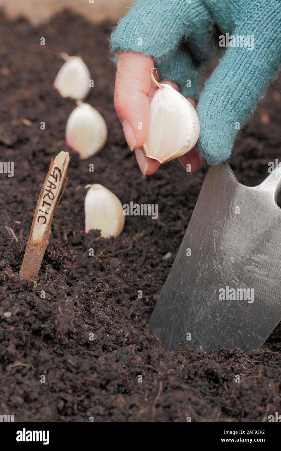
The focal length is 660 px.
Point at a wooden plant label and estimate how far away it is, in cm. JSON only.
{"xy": [44, 215], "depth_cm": 30.0}
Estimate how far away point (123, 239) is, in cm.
38.0
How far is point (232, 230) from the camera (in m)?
0.324
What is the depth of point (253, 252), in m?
0.318
